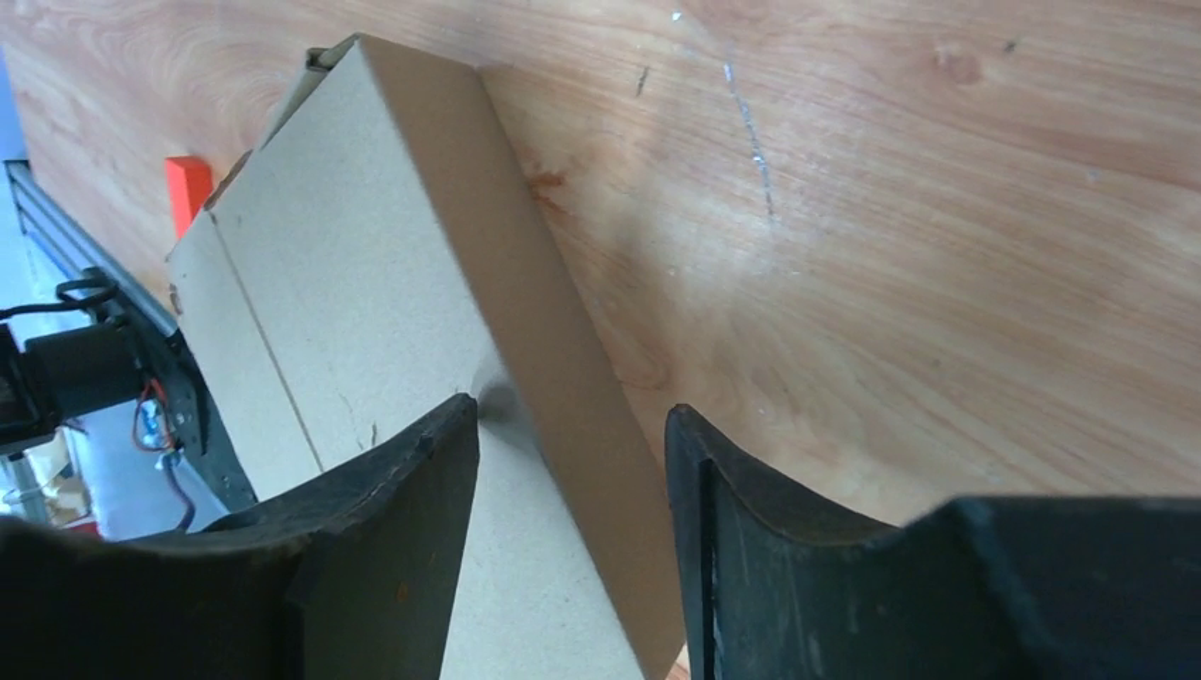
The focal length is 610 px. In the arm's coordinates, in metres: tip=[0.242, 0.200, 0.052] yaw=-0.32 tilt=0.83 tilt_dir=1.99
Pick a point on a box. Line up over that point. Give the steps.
Box: pixel (377, 296)
Spot straight below the gripper: (653, 366)
Error right in the image ≈ -0.053 m
Error up in the image ≈ 0.024 m
Image right, in the arm's axes = (cos(yaw), sin(yaw)) = (cos(-0.32), sin(-0.32)) = (0.949, -0.315)
Image up, in the arm's axes = (-sin(yaw), cos(yaw)) = (0.315, 0.949)
Move = error right · image right + error up · image up = -0.053 · (0.949, -0.315) + 0.024 · (0.315, 0.949) = (-0.043, 0.039) m
Goal = tip + move = (0.242, 0.200) + (-0.043, 0.039) = (0.199, 0.239) m
Length of the move = √((-0.043)² + 0.039²) = 0.058 m
Lined up before the move (within 0.02 m)? 0.058 ≥ 0.02, so no
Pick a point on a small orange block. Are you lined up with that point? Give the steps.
Small orange block: pixel (189, 173)
Spot straight below the gripper: (653, 366)
Error right in the image ≈ -0.282 m
Error up in the image ≈ 0.053 m
Image right, in the arm's axes = (cos(yaw), sin(yaw)) = (cos(-0.32), sin(-0.32)) = (0.949, -0.315)
Image up, in the arm's axes = (-sin(yaw), cos(yaw)) = (0.315, 0.949)
Move = error right · image right + error up · image up = -0.282 · (0.949, -0.315) + 0.053 · (0.315, 0.949) = (-0.251, 0.139) m
Goal = tip + move = (0.242, 0.200) + (-0.251, 0.139) = (-0.009, 0.339) m
Length of the move = √((-0.251)² + 0.139²) = 0.287 m
Lined up (within 0.02 m)? 0.287 ≥ 0.02, so no
